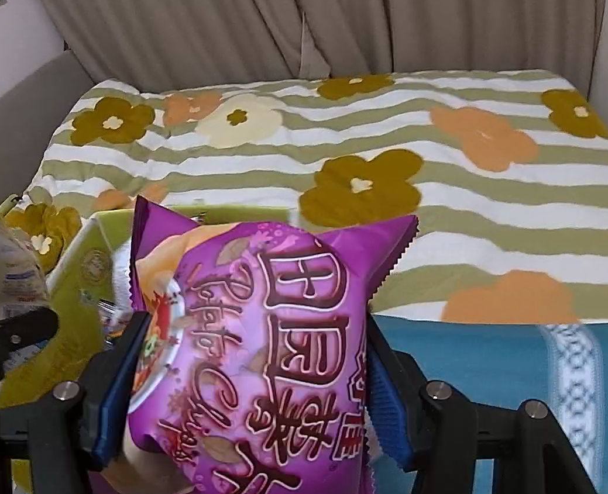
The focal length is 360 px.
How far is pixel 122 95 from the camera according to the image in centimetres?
113.4

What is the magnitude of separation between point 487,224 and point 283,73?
3.259 ft

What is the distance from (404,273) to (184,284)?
1.697 feet

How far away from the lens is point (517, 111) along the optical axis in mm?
823

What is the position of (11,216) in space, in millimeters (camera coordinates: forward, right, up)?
(743, -791, 74)

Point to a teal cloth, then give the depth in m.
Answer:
[512,373], 0.287 m

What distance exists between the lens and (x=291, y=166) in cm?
84.2

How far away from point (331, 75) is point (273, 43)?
0.248 meters

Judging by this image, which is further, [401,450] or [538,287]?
[538,287]

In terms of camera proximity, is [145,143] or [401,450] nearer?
[401,450]

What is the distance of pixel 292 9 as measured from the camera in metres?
1.065

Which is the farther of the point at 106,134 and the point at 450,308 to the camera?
the point at 106,134

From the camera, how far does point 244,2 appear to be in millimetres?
1060

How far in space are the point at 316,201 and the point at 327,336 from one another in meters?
0.659

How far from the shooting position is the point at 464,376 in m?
0.298

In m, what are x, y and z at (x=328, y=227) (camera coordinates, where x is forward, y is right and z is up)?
(0.681, 0.047, 0.037)

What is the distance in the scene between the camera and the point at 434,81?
0.990 meters

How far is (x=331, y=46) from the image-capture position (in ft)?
3.763

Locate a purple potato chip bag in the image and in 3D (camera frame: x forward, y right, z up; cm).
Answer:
[266,355], at (8.1, -0.8, -2.5)
